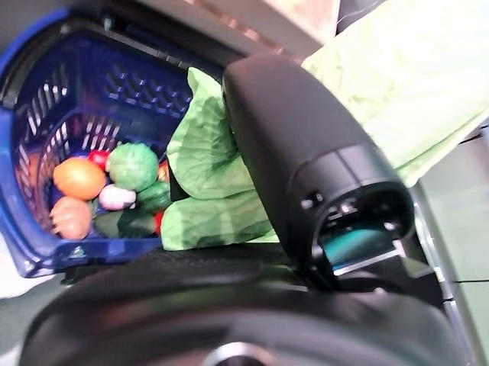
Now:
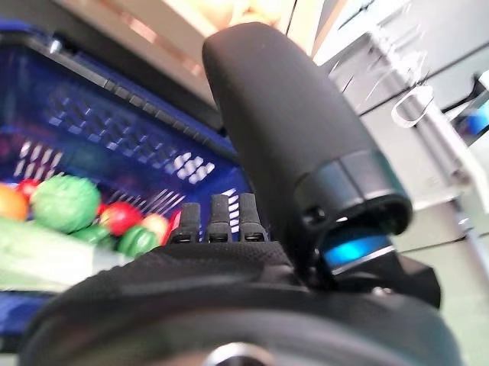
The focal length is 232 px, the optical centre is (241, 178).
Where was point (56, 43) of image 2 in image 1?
[106, 19]
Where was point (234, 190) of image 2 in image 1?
hidden
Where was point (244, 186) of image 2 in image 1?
hidden
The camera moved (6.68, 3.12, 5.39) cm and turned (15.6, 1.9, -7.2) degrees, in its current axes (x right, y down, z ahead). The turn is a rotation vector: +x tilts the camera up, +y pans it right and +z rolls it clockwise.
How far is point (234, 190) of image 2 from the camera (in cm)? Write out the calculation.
Match in image 1: hidden, so can't triangulate
Estimated depth ≈ 45.2 cm
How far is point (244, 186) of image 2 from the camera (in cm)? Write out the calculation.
Match in image 1: hidden, so can't triangulate
Estimated depth ≈ 44.0 cm
